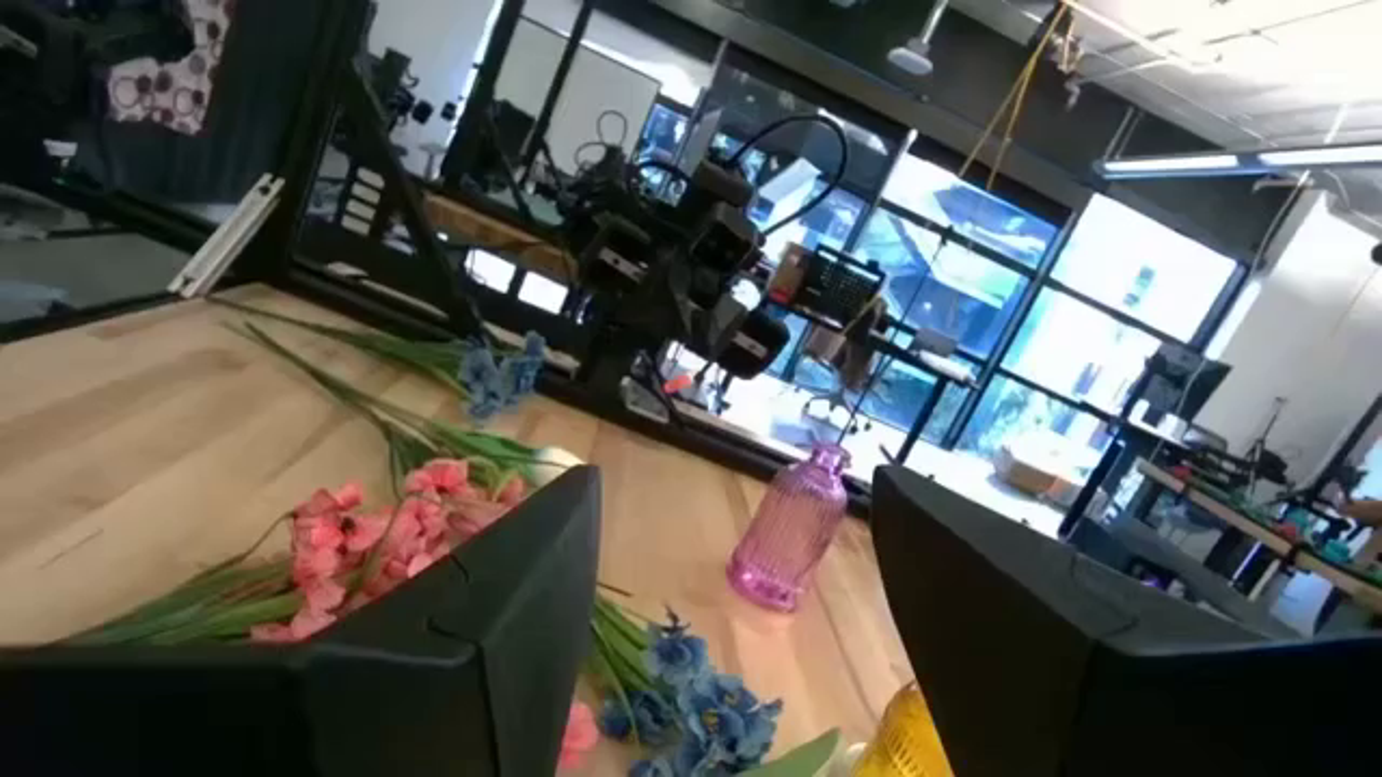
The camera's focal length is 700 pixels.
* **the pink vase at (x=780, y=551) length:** 131 millimetres
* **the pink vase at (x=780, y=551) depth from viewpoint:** 521 millimetres
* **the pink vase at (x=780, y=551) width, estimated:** 59 millimetres
